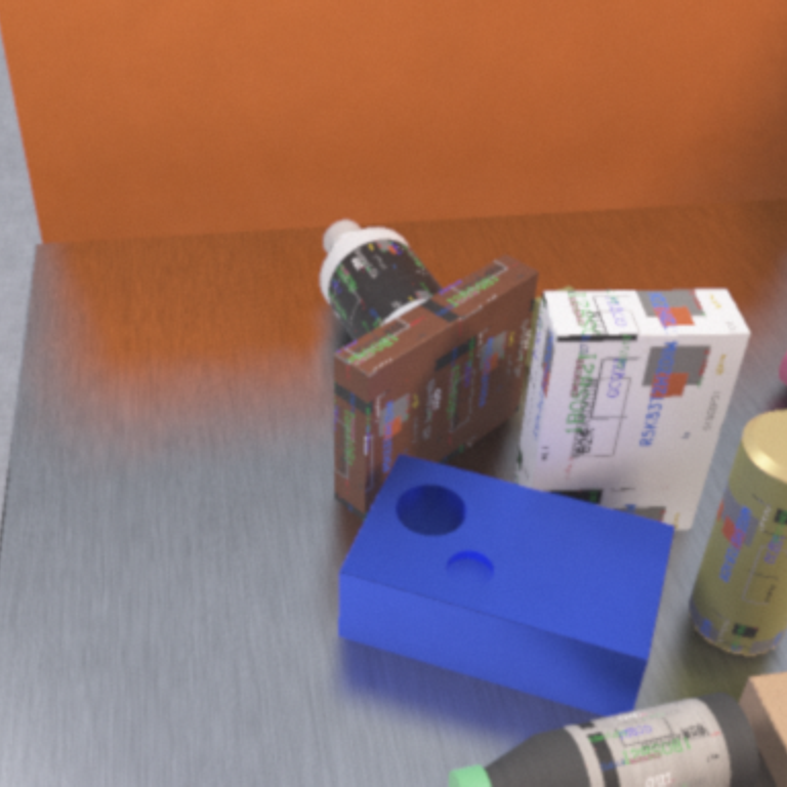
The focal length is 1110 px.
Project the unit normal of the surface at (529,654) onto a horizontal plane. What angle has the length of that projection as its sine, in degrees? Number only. 90
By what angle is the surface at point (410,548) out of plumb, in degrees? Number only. 90
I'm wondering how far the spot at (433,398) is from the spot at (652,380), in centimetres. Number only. 13.1
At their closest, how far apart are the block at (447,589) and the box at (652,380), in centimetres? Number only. 1.2
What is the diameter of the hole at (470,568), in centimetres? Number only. 2.5
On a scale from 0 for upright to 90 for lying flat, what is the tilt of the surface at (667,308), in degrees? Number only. 90
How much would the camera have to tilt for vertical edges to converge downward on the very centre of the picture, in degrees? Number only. 50
